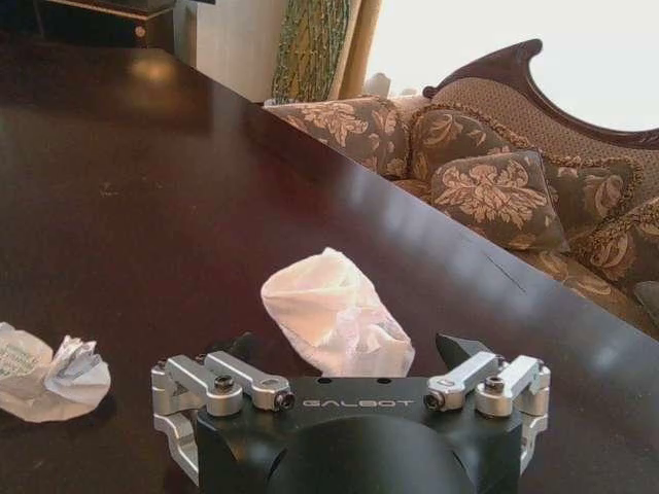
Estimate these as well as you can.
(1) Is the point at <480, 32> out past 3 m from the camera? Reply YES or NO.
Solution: NO
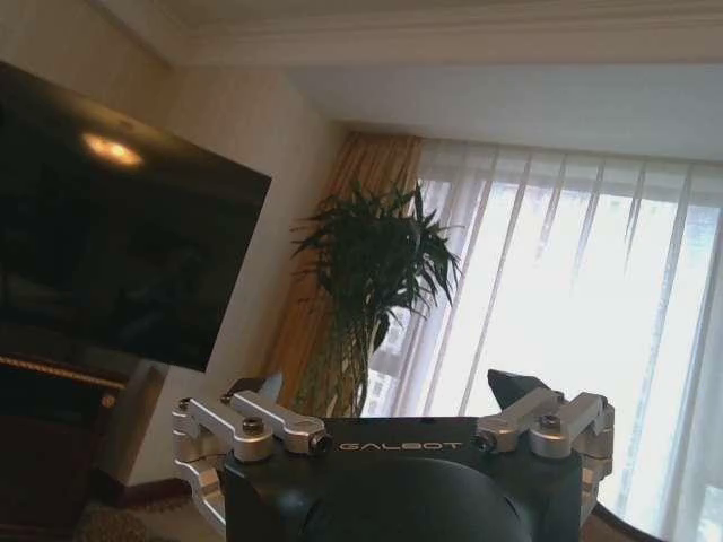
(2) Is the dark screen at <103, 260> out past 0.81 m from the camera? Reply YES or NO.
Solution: YES
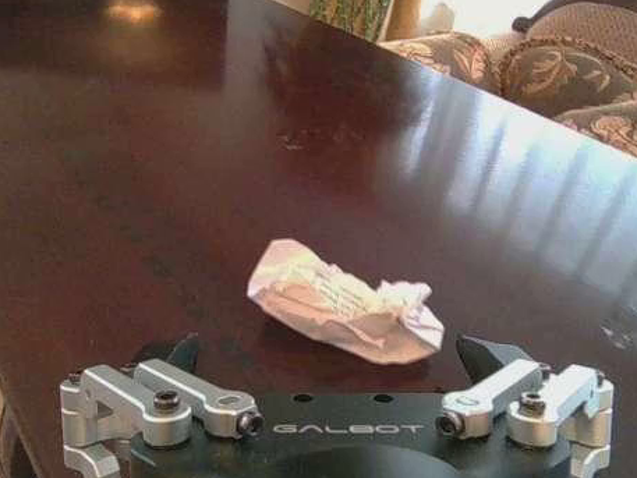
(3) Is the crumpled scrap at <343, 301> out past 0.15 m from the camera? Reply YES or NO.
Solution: YES
